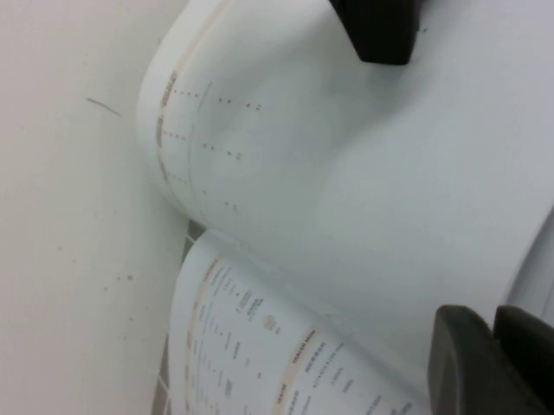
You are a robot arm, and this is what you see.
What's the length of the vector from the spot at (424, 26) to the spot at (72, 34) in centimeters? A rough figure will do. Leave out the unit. 26
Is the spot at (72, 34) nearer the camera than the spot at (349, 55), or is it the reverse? spot at (349, 55)
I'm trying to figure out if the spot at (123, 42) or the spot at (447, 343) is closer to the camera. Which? spot at (447, 343)
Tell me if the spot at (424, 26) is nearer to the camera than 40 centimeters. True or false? true
